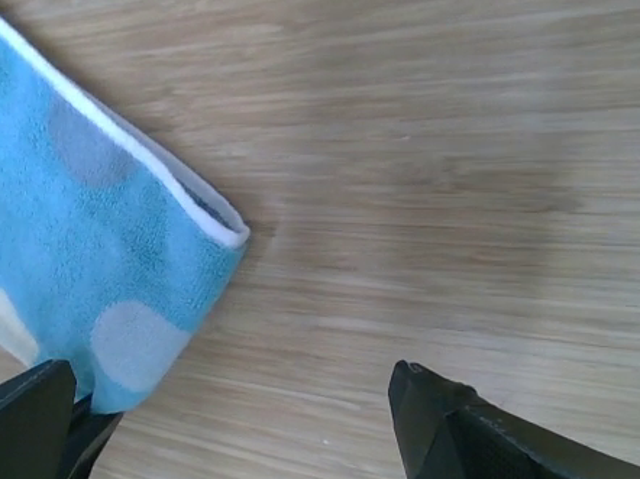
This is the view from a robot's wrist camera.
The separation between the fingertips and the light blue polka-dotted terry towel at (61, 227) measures 129 mm.
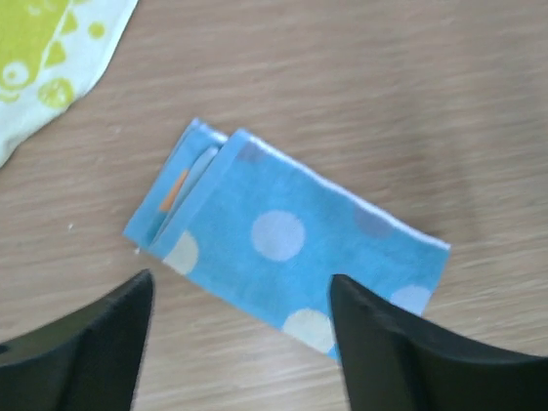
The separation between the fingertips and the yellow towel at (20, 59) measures 340 mm.
